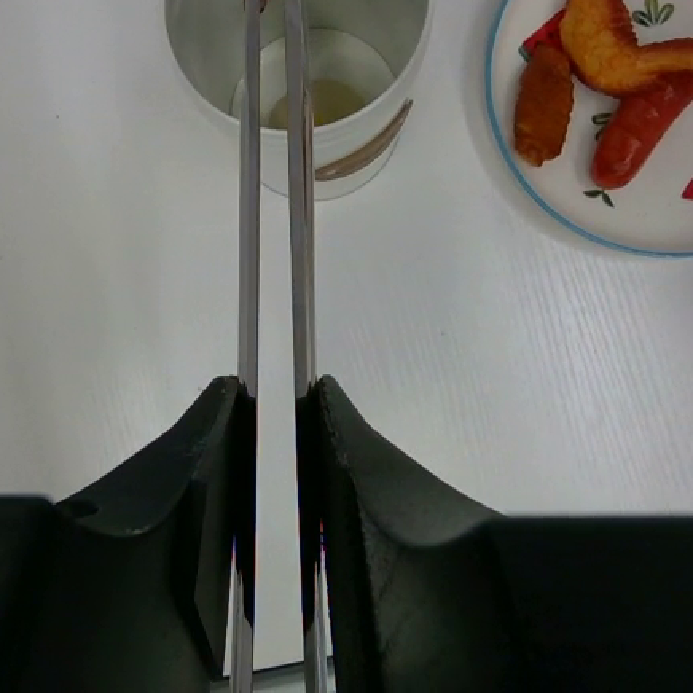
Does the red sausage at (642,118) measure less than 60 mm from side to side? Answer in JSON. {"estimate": true}
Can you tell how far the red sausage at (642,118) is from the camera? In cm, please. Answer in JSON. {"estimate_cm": 32.9}
